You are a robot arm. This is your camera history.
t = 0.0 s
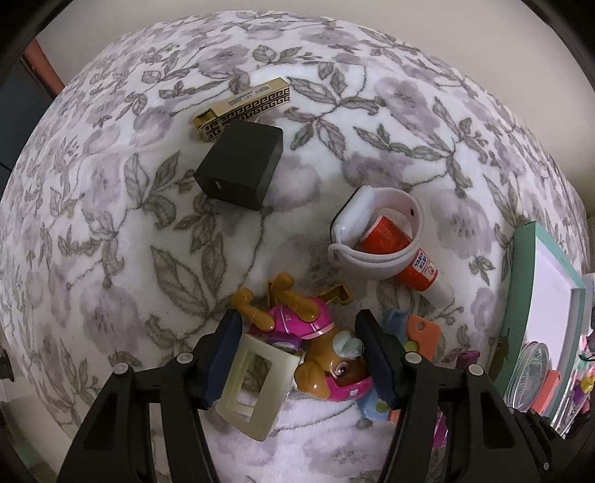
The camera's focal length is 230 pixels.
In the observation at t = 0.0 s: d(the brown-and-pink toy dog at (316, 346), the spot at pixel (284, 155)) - 12.7 centimetres
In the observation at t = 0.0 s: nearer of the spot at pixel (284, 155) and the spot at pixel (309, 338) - the spot at pixel (309, 338)
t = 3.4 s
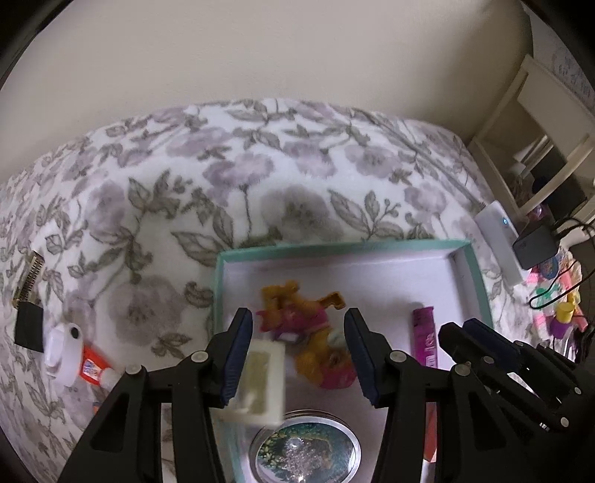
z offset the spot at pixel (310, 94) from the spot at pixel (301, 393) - 14.7 centimetres
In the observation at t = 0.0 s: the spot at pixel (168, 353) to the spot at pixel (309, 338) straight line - 10.0 centimetres
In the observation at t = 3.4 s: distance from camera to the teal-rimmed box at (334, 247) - 16.3 centimetres
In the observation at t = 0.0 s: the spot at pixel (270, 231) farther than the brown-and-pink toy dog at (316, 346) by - 4.4 centimetres
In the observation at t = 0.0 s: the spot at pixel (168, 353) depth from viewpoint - 12.7 centimetres
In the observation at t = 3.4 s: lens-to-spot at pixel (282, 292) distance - 13.7 centimetres
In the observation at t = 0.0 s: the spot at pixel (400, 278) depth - 12.8 centimetres
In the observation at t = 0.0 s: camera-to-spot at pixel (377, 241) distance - 12.5 centimetres
